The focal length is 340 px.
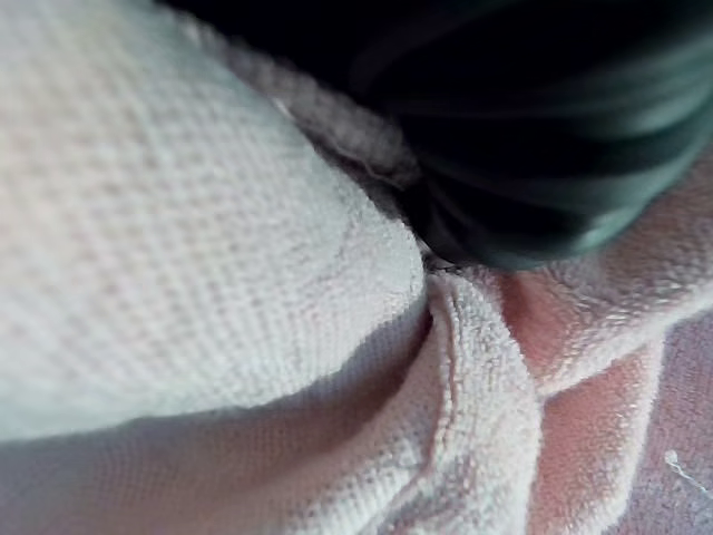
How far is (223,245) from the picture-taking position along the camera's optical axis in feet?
0.17

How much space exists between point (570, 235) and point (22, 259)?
8.1 centimetres

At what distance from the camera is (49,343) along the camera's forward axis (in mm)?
43

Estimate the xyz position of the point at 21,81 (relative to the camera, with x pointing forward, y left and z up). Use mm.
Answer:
(37, 38, 22)

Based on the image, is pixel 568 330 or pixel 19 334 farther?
pixel 568 330

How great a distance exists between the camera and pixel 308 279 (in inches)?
2.38

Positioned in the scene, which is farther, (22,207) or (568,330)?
(568,330)

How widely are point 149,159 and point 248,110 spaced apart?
17mm

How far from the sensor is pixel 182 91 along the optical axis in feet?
0.15

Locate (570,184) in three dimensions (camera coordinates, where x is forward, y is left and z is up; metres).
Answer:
(0.054, -0.033, 0.015)

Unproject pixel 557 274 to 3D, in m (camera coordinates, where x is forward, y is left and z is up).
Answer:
(0.072, -0.041, 0.001)

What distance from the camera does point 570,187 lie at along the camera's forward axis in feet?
0.18

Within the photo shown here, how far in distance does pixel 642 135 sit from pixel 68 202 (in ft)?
0.25

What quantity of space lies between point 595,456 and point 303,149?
0.10 m

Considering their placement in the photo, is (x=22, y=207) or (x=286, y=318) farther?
(x=286, y=318)

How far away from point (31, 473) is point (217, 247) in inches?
2.62

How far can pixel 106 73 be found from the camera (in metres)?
0.04

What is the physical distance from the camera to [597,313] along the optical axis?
6.9 centimetres

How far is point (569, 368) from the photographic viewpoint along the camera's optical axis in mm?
74

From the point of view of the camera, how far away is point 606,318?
0.07 meters

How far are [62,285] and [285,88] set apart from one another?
1.82 inches

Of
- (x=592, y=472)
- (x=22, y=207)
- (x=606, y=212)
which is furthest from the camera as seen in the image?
(x=592, y=472)

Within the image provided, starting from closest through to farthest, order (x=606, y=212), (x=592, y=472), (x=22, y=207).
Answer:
(x=22, y=207)
(x=606, y=212)
(x=592, y=472)
